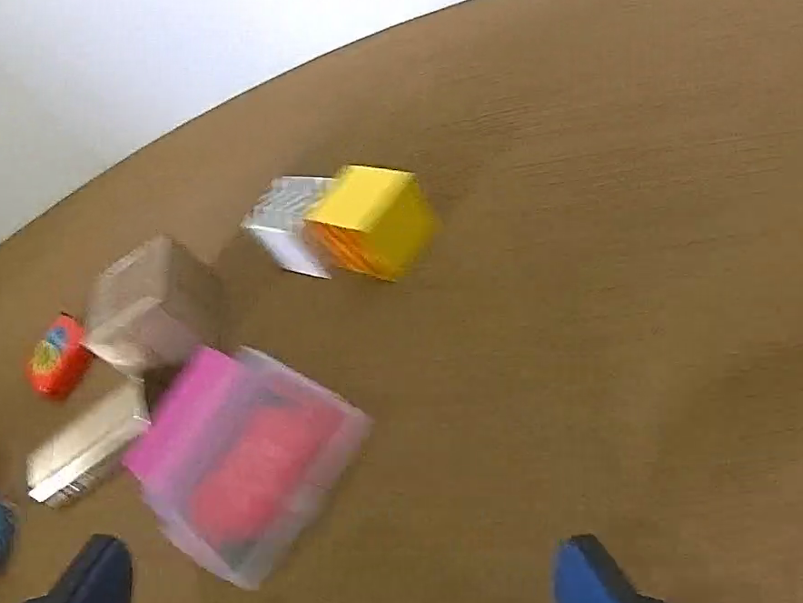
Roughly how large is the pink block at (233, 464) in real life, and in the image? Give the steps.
Actual size ≈ 7.1 cm
Edge pixels: (177, 547), (296, 372)
Size in the image = √((296 - 177)² + (547 - 372)²) = 212 px
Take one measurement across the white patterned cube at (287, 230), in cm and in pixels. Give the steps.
Actual size ≈ 3.8 cm
Edge pixels: (286, 270), (289, 175)
Size in the image = √((289 - 286)² + (270 - 175)²) = 95 px
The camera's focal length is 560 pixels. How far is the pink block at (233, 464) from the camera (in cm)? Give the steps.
Distance = focal length × actual size / size in the image = 560 × 7.1 / 212 = 18.8 cm
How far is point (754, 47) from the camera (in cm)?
16.0
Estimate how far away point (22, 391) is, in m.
0.317
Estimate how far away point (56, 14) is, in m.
0.315
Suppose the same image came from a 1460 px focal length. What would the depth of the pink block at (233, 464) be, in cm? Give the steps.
Distance = focal length × actual size / size in the image = 1460 × 7.1 / 212 = 48.9 cm
